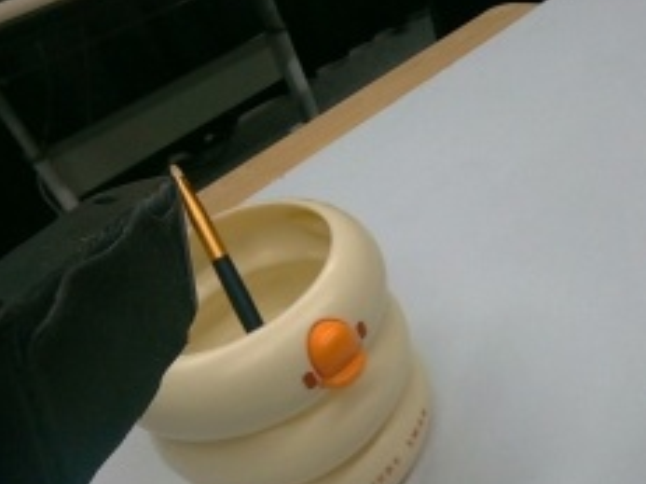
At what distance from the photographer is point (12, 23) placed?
1031 millimetres

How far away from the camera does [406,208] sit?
393 mm

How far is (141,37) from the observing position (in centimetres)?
177.9

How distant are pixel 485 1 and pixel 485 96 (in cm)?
100.5

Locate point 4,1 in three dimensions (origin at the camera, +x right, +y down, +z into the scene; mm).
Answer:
(-626, -483, 1328)

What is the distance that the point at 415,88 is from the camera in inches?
22.93

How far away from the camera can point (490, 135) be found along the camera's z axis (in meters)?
0.431

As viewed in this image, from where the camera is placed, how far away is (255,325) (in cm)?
23.1

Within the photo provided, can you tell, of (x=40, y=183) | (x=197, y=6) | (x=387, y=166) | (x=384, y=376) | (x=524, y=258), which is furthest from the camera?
(x=197, y=6)

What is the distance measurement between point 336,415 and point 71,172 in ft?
5.549

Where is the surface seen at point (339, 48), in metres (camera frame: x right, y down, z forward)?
(0.077, -0.790, 2.492)

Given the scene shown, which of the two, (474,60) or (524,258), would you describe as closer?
(524,258)

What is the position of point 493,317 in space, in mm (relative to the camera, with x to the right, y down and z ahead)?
(84, 37, 289)

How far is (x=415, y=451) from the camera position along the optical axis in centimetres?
23.1

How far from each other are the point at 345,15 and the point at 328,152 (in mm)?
2135

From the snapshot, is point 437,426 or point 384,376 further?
point 437,426

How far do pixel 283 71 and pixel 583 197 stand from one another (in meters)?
1.736

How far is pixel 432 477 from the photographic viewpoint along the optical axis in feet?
0.772

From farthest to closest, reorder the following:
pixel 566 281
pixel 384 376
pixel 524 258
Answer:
1. pixel 524 258
2. pixel 566 281
3. pixel 384 376

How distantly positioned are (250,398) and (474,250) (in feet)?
0.619

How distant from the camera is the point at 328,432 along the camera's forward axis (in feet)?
0.654

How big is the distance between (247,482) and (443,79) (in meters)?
0.426

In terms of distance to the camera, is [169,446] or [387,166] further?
[387,166]
